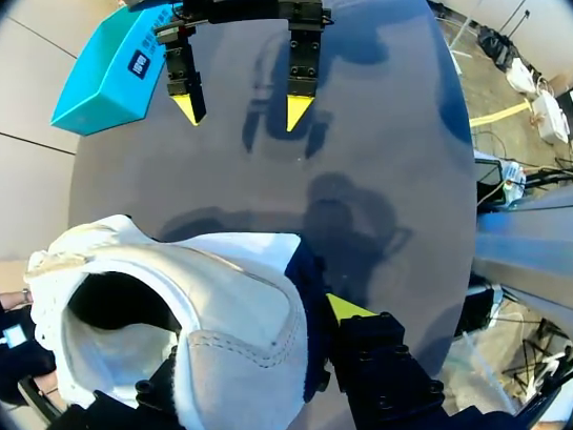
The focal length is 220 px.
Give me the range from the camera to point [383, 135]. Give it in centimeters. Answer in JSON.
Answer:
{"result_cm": 30.2}
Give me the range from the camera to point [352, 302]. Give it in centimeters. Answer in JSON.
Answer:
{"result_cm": 30.0}
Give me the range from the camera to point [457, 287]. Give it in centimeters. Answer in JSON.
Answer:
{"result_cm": 27.4}
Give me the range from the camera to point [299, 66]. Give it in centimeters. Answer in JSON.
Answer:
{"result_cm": 12.8}
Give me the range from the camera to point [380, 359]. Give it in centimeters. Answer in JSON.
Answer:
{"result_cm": 5.8}
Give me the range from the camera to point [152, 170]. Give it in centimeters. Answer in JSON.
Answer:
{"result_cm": 36.1}
